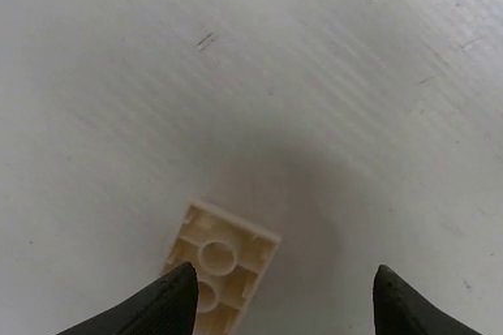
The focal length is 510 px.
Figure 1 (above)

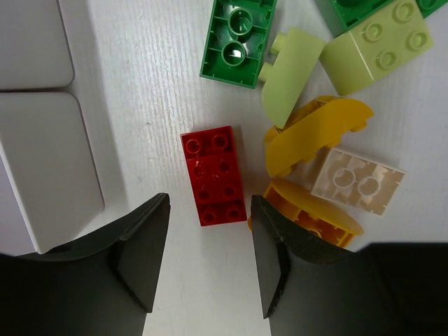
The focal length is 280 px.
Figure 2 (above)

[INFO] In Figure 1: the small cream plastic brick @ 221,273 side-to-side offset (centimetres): 2.1 left
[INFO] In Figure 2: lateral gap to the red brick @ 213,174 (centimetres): 0.2 right
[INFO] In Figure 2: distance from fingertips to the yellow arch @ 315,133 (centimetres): 6.8
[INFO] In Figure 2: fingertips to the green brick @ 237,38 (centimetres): 8.9
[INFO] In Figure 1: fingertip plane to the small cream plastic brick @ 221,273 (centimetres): 1.2
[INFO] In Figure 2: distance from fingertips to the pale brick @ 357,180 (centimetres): 9.0
